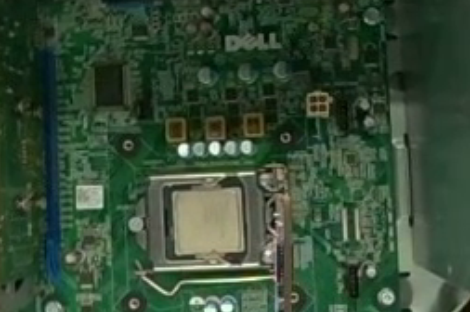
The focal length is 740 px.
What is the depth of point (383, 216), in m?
0.344
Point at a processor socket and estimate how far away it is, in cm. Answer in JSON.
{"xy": [205, 218], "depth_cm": 34.3}
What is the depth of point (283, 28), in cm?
35.1
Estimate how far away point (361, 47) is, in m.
0.349
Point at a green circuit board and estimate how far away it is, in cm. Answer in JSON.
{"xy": [188, 91], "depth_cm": 35.0}
